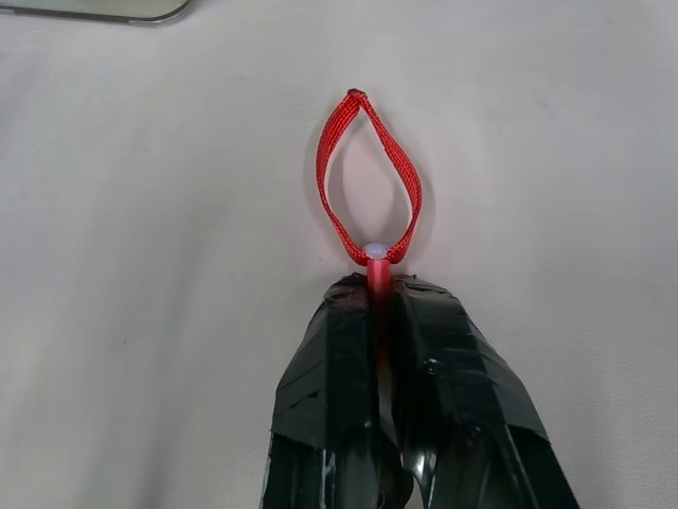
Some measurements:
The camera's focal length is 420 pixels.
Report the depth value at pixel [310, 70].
14.1 centimeters
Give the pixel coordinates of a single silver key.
I don't see a single silver key.
